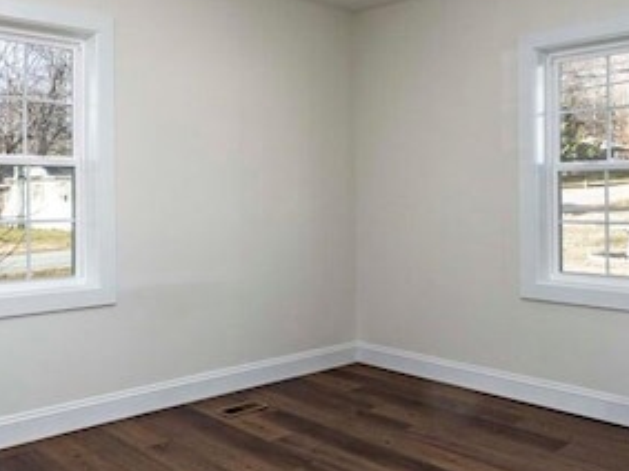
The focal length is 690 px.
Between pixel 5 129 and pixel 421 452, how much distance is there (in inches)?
101

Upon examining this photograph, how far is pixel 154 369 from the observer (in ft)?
12.8

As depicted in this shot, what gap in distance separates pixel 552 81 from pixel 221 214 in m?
2.10

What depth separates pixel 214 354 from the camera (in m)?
4.22

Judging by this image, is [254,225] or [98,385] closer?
[98,385]

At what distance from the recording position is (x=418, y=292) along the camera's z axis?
15.7 ft

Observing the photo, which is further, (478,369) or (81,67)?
(478,369)

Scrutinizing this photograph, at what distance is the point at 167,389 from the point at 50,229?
1.14 metres

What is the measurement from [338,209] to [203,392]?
5.38 feet

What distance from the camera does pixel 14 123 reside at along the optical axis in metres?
3.35

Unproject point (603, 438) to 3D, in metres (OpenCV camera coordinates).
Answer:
(1.40, 0.99, 3.71)

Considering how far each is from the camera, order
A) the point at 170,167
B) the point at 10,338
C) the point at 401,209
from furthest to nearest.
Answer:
the point at 401,209, the point at 170,167, the point at 10,338

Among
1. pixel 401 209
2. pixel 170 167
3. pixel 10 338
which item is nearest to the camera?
pixel 10 338

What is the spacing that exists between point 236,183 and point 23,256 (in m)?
1.40

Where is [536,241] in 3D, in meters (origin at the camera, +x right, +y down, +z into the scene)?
(1.25, 0.02, 4.20)

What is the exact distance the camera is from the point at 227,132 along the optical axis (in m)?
4.22

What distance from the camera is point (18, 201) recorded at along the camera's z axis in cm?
340

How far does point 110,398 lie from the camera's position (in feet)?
12.1

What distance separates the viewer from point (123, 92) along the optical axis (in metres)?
3.67

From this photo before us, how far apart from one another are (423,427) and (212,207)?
169 cm

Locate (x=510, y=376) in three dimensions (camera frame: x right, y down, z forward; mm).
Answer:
(1122, 818, 4335)

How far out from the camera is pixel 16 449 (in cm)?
325
